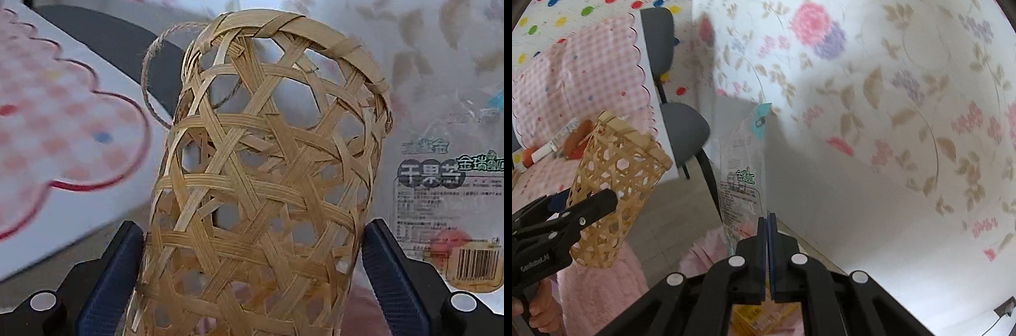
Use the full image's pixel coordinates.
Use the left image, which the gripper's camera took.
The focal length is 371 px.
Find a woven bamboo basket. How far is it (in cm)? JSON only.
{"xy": [254, 233], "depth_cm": 10.3}
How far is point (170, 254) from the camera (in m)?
0.104
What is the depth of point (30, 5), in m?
0.439
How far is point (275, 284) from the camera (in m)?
0.099
